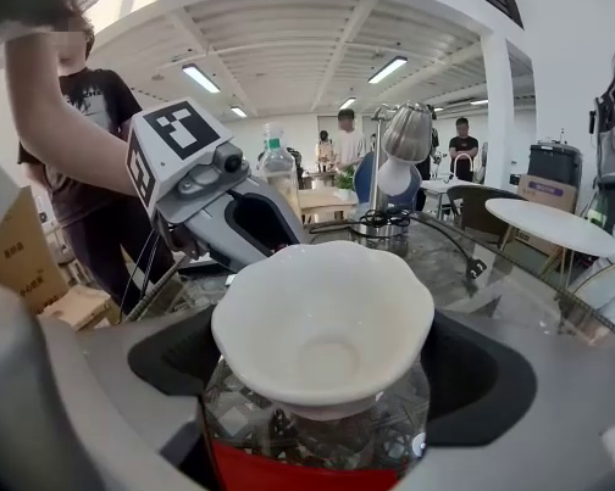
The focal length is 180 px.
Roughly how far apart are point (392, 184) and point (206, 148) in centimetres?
22.2

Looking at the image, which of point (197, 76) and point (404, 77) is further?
point (404, 77)

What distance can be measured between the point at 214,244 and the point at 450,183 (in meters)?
2.09

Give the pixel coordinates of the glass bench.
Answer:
(488, 279)

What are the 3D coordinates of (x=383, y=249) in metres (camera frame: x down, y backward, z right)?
(0.009, -0.337, 0.146)

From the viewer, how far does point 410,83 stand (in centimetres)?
259.3

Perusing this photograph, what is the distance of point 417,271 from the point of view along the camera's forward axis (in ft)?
0.87

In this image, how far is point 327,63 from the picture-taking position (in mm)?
2356

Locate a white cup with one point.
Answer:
[321, 323]

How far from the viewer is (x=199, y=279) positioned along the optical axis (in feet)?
1.02

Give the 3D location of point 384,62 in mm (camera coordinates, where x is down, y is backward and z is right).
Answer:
(-3167, -2117, 1308)

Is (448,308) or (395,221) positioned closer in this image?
(448,308)

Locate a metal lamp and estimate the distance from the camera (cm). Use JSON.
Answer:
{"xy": [405, 141], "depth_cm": 16.2}

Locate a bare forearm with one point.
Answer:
[68,121]

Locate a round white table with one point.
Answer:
(552, 227)

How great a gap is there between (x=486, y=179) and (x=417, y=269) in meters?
2.44

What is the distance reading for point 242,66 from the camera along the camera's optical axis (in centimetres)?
228.4

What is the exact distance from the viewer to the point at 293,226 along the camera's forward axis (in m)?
0.18

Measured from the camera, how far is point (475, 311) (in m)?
0.17

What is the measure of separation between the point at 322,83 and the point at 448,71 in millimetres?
2578

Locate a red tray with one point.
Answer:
(302, 489)

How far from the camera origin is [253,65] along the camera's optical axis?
230.4 centimetres

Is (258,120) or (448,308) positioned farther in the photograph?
(258,120)
